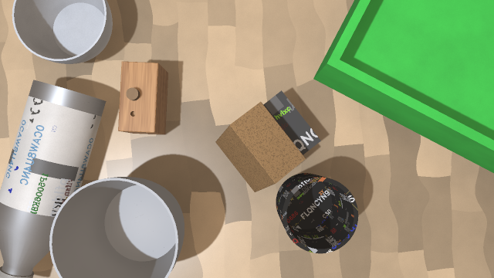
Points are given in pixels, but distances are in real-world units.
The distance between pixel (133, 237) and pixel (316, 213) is 7 inches.
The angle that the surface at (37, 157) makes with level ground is 3 degrees.
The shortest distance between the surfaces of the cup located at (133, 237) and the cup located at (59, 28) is 4 inches.
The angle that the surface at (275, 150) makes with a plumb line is 73 degrees.
